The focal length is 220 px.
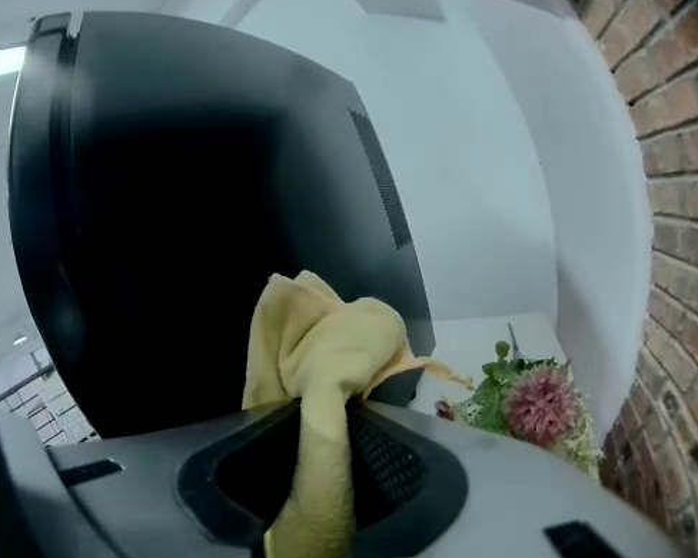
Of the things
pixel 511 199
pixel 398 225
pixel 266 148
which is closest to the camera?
pixel 266 148

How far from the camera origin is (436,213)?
534 millimetres

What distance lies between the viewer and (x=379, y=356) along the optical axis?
0.374ft

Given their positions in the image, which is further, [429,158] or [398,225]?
[429,158]

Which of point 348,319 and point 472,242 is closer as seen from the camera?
point 348,319

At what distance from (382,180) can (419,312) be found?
19.6 centimetres

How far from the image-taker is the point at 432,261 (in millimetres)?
566

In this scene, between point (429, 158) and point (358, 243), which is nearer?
point (358, 243)

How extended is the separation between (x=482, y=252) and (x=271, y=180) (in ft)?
1.73

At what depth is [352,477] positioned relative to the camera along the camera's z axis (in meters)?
0.09

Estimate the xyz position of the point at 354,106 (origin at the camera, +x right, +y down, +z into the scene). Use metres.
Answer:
(0.012, -0.239, 0.261)

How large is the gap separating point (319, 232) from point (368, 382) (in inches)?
4.64

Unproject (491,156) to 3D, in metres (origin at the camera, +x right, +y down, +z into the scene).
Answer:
(0.336, -0.288, 0.435)

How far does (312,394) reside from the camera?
95 millimetres

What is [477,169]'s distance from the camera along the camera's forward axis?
460 mm

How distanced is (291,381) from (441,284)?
1.777 feet

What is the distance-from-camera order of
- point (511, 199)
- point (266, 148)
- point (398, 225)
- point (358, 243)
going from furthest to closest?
1. point (511, 199)
2. point (398, 225)
3. point (358, 243)
4. point (266, 148)

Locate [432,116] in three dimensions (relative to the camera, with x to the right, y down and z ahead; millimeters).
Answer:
(214, -403, 464)

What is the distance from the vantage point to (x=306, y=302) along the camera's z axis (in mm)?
119

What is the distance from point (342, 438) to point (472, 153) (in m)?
0.60

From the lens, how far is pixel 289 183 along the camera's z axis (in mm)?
154

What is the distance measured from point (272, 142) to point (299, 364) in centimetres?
15.9

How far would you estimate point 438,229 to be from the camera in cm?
54.2
